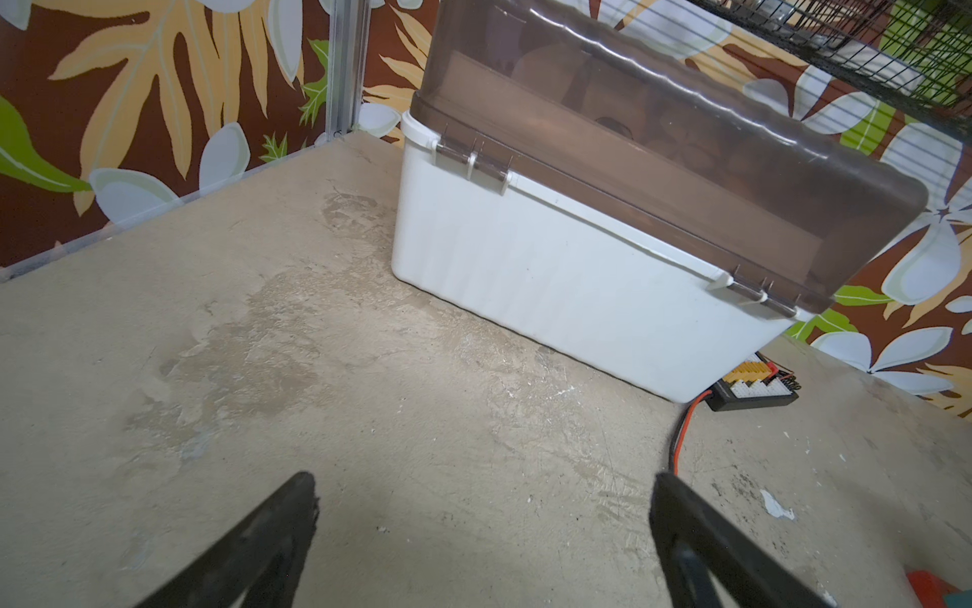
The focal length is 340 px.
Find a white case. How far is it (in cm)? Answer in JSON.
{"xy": [578, 274], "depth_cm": 26.4}
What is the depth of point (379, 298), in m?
0.30
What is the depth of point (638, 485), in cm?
25.7
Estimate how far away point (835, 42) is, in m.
0.30
